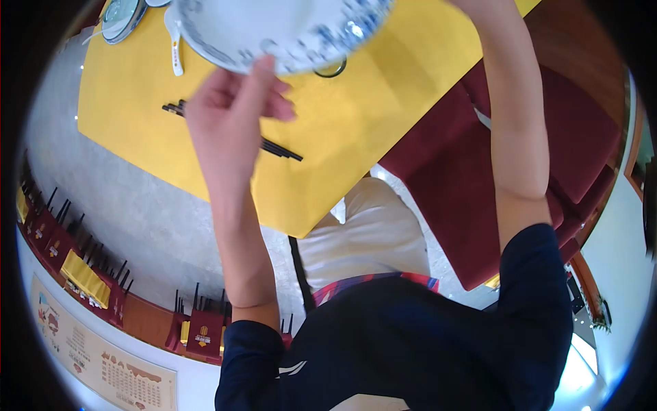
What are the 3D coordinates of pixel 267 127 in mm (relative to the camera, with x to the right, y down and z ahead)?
(-128, -146, 338)

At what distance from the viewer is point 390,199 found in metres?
0.586

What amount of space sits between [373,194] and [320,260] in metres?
0.235

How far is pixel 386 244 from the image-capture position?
1.624ft

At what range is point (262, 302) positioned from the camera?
0.939 feet

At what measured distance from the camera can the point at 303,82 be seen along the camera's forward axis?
0.941 ft

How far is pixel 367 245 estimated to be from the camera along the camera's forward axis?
0.506 metres

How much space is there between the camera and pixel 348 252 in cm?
51.5

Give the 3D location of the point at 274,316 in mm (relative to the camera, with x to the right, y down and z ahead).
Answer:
(-104, 167, 290)

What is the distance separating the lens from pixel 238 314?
0.275m

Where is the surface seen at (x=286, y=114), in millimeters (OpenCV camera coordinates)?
(-47, -84, 168)

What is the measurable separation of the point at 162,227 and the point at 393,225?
6.557ft

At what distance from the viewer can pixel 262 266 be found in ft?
0.897

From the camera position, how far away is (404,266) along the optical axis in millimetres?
470
